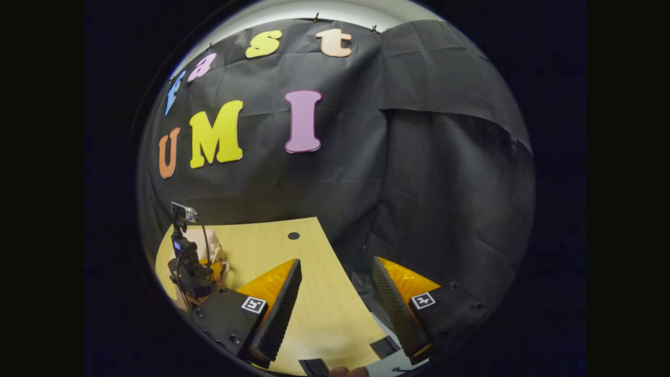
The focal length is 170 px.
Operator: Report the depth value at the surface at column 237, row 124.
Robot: Close to 60.5cm.
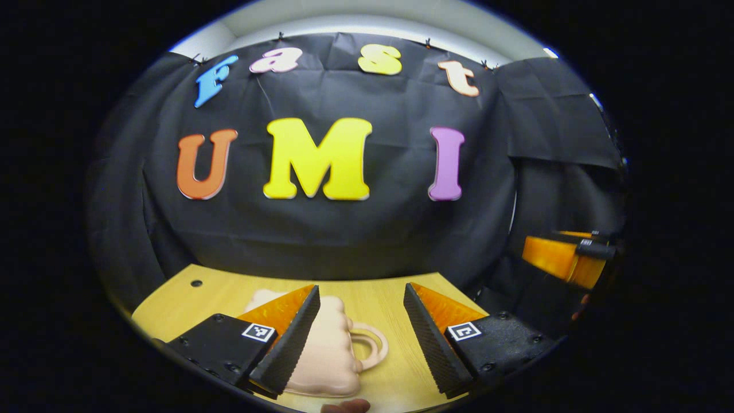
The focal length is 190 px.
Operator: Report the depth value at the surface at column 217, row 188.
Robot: Close to 44.0cm.
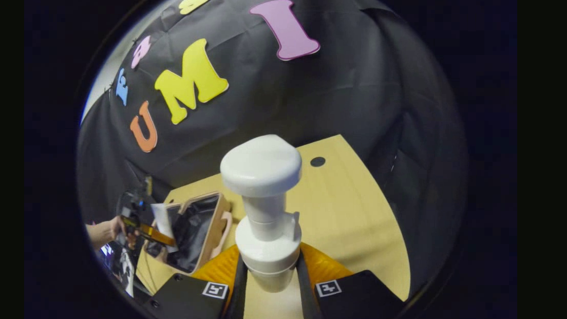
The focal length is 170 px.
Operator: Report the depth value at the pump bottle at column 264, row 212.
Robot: Close to 7.0cm.
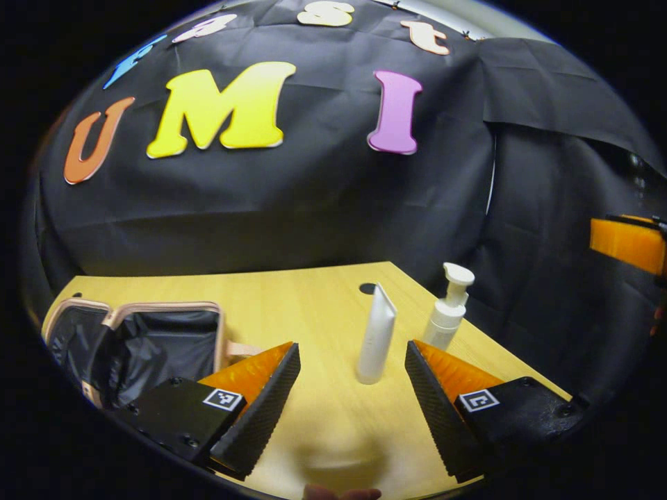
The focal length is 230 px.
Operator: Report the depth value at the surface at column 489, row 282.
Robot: Close to 62.6cm.
